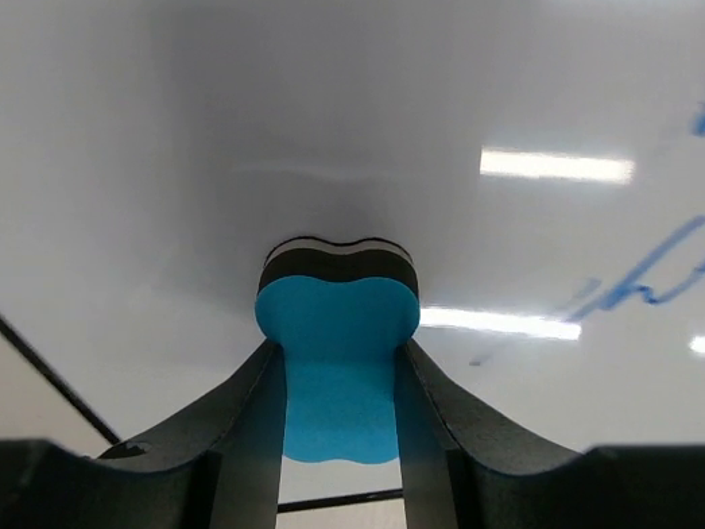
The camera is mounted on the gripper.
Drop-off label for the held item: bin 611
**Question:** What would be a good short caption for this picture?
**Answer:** Gripper wiping a whiteboard

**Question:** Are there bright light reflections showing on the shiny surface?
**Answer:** Yes, several.

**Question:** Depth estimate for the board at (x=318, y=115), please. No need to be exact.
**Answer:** Somewhere near 125 millimeters.

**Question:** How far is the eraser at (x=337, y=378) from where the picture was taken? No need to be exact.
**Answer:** Maybe 142 millimeters.

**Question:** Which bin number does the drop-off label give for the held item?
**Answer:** Bin 611

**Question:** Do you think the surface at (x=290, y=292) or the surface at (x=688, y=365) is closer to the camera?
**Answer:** Pretty sure it's the surface at (x=290, y=292).

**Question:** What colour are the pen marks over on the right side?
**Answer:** The pen marks are blue.

